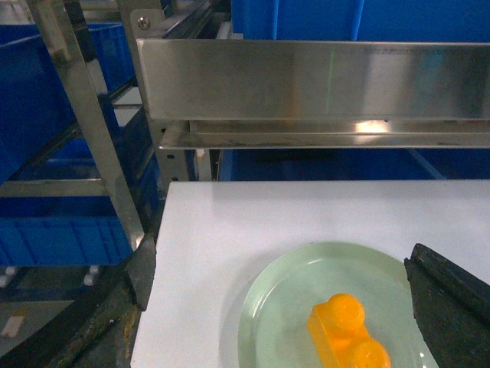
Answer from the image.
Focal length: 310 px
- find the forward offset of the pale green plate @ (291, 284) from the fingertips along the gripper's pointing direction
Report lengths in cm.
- 12.7 cm.
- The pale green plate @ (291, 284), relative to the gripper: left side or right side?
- Right.
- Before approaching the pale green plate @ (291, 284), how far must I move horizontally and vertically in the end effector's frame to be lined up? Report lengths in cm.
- 2.9 cm right, 14.8 cm down.
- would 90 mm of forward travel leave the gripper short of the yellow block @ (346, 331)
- No.
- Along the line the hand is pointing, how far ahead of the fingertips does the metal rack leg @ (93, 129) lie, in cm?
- 33.8 cm.
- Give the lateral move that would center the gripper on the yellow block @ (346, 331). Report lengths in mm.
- 56 mm right.
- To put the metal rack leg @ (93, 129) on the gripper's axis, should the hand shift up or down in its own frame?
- Down.
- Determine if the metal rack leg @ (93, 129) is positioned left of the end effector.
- Yes.
